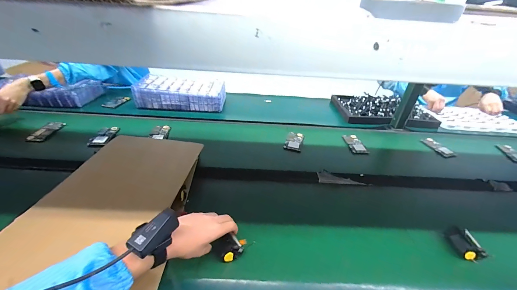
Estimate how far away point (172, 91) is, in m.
1.011
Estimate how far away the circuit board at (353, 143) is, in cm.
89.1
